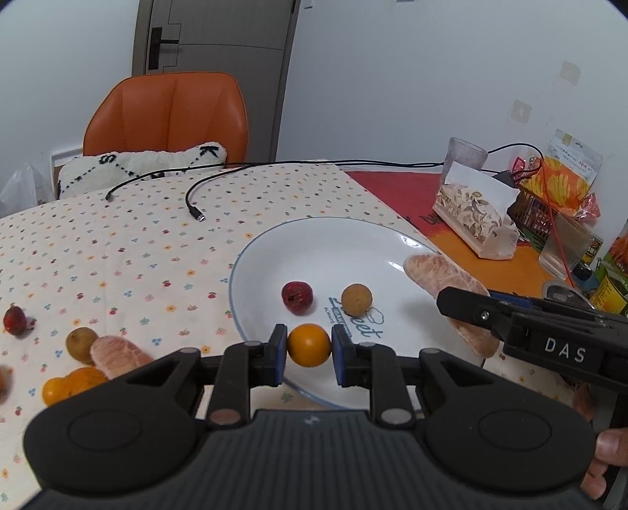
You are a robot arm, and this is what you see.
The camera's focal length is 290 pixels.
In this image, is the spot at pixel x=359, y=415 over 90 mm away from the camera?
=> No
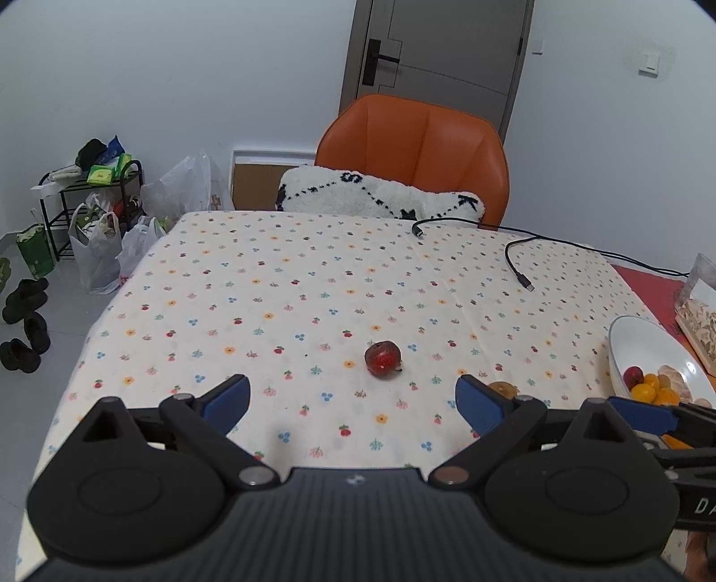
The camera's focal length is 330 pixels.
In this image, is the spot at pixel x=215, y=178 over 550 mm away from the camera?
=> Yes
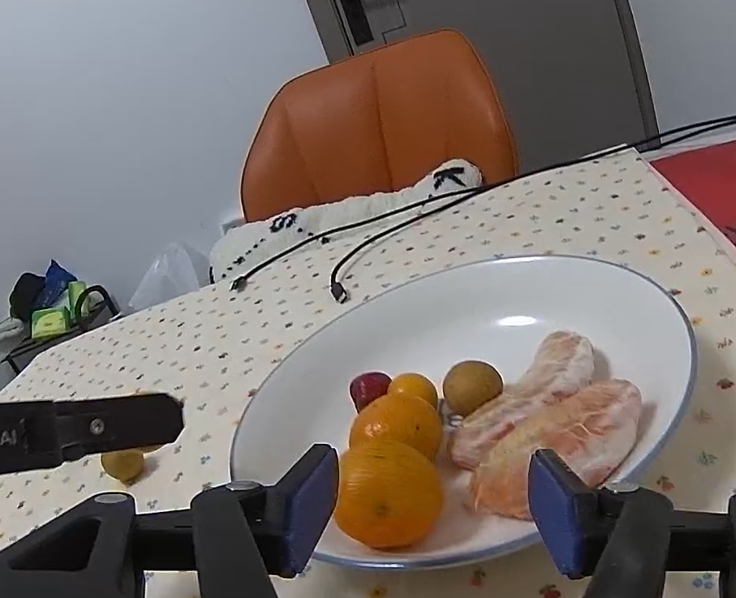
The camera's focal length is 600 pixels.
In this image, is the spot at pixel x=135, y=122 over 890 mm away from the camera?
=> Yes
